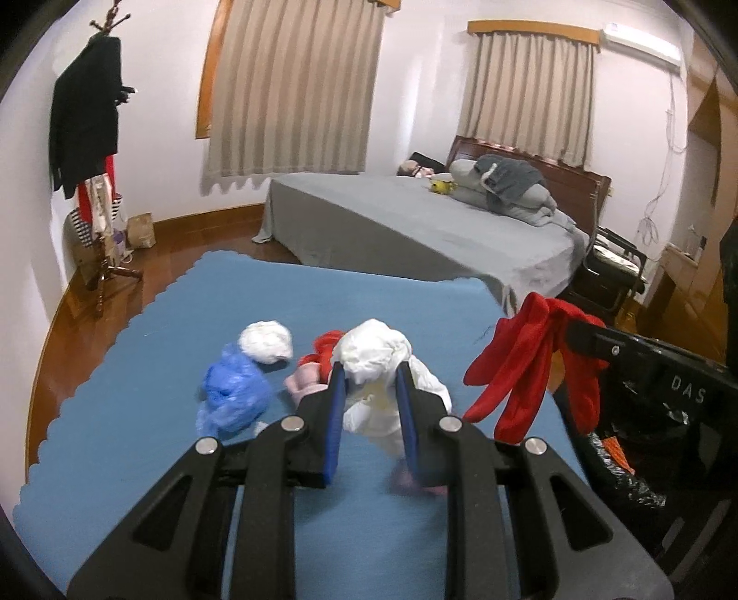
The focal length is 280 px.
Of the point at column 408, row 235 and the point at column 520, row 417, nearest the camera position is the point at column 520, row 417.
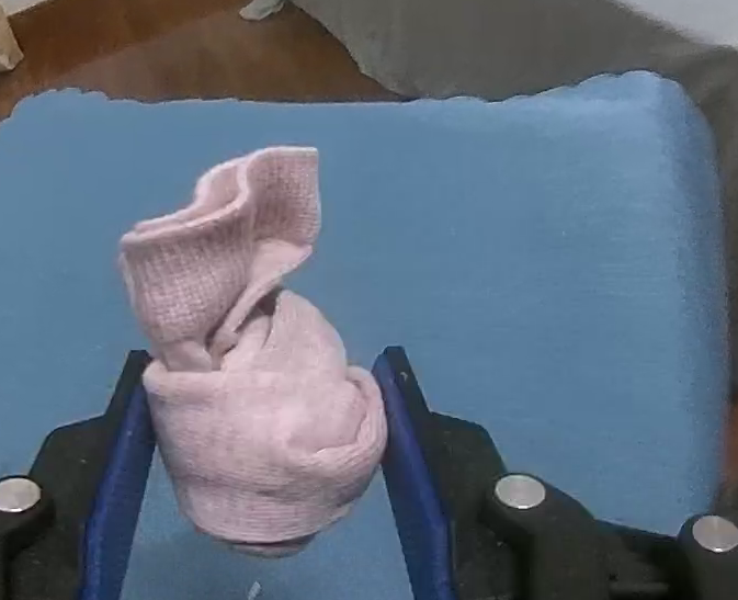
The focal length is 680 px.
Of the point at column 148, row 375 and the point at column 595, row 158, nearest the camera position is the point at column 148, row 375.
